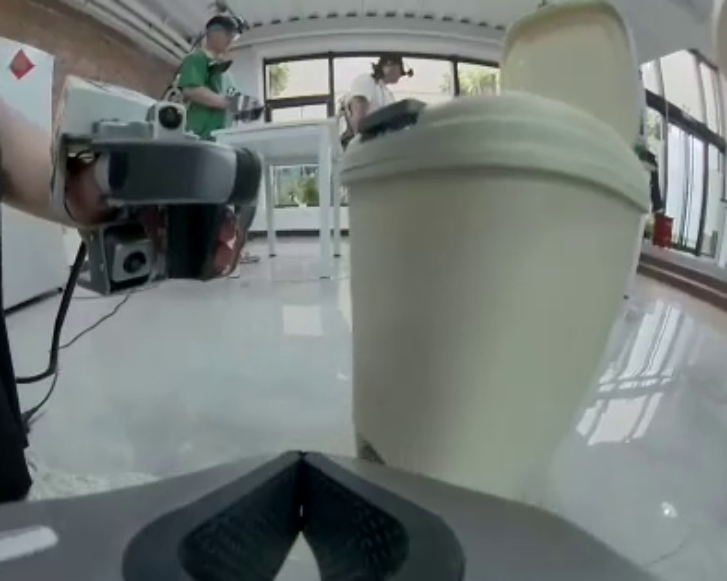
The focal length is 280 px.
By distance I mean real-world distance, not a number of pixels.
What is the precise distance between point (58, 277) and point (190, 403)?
1.623 meters

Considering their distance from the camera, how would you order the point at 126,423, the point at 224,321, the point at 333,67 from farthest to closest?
the point at 333,67 → the point at 224,321 → the point at 126,423

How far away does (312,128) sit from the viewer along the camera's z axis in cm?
112.7

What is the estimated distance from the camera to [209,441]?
37.4cm

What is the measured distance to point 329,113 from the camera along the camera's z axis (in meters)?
3.405

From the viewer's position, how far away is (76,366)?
0.478 m

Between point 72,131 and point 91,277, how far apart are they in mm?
99

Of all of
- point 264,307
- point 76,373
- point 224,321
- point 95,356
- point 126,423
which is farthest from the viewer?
point 264,307

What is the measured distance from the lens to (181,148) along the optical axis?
9.6cm

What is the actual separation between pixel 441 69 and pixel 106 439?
15.259 feet

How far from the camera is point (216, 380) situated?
52.5 cm

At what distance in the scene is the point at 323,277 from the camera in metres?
1.358

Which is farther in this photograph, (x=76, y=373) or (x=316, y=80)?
(x=316, y=80)

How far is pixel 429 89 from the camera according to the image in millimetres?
3364

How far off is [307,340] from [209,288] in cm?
69.3

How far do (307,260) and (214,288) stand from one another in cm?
76.4

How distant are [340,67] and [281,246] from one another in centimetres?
272.2

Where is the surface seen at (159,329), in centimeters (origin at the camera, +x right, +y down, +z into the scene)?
(-64.1, 11.6, 72.3)

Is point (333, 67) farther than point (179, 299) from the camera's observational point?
Yes

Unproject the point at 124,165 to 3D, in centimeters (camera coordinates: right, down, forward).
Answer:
(-10.5, -6.1, 9.3)

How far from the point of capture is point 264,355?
64.3 centimetres

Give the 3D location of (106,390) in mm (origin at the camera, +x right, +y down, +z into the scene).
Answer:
(-564, 218, 428)

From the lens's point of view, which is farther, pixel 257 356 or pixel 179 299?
pixel 179 299
